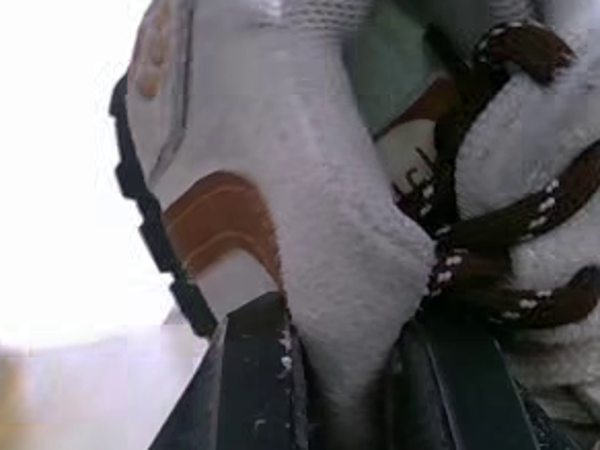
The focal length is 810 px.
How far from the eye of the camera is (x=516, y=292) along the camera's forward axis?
0.084 m

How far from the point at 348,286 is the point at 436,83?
0.035m

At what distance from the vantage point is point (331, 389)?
8.2cm

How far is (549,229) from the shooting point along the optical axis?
0.085 metres

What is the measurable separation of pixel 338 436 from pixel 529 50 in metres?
0.045

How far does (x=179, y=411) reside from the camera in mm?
72

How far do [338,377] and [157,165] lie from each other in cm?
5.0

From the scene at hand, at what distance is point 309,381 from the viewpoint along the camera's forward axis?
0.082 m

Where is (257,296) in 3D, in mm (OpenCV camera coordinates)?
(-5, 8, 88)

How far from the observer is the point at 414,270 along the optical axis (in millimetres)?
78

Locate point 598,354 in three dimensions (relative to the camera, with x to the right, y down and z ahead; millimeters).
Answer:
(33, 14, 91)

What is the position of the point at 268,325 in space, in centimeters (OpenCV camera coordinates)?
(-0.3, 1.0, 8.0)

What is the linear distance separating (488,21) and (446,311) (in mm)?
39

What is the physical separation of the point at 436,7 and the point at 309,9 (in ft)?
0.079

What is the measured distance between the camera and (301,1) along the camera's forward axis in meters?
0.089

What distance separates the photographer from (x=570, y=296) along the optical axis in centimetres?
8.6

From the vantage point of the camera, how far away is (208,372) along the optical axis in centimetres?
7.6
